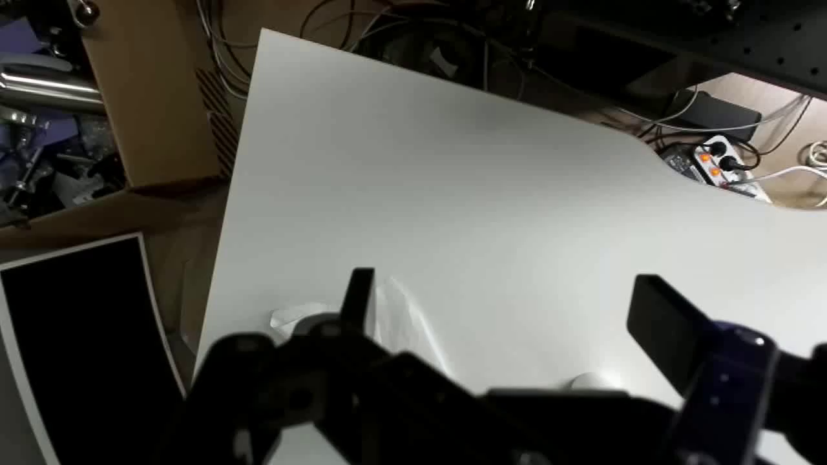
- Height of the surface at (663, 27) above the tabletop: 2.6 inches.
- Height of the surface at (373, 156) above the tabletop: 0.0 inches.
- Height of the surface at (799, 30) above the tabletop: 2.5 inches.
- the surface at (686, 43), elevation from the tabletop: 2.6 inches.
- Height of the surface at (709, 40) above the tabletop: 2.6 inches.
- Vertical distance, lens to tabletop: 23.2 inches.
